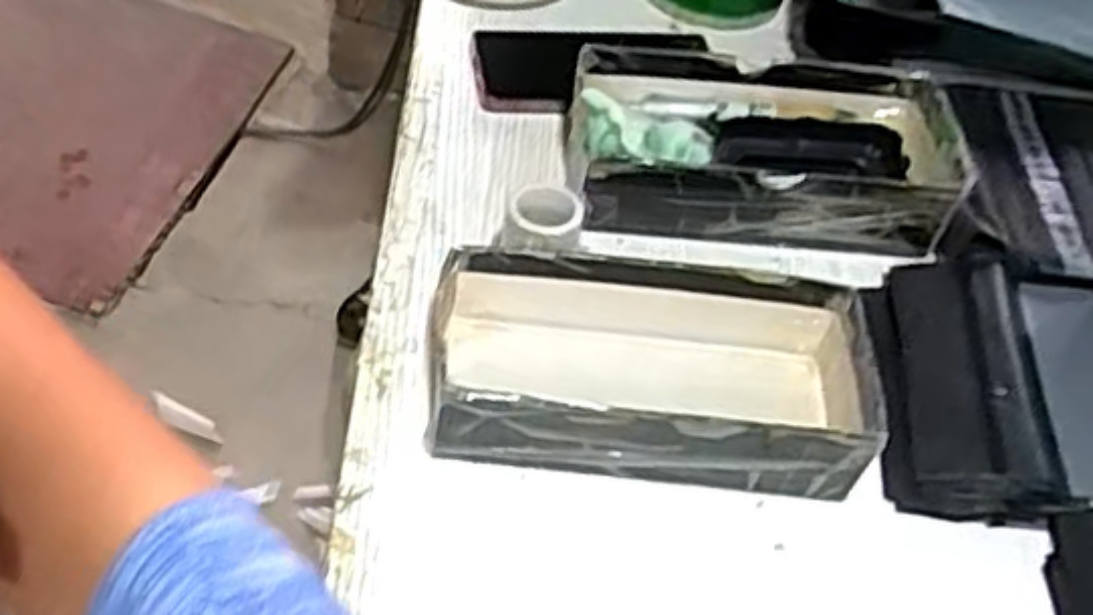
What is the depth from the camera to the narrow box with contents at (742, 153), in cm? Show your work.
Opposite edges: (564, 135), (968, 168)
Real size parallel to the image plane ≈ 24.8 cm
Apparent size = sqrt((968 - 564)^2 + (168 - 135)^2) = 405 px
Focal length ≈ 1140 px
Distance from the camera = focal length * real size / apparent size = 1140 * 24.8 / 405 = 69.8 cm
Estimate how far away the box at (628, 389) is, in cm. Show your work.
Opposite edges: (428, 347), (882, 401)
Real size parallel to the image plane ≈ 23.9 cm
Apparent size = sqrt((882 - 428)^2 + (401 - 347)^2) = 457 px
Distance from the camera = focal length * real size / apparent size = 1140 * 23.9 / 457 = 59.6 cm
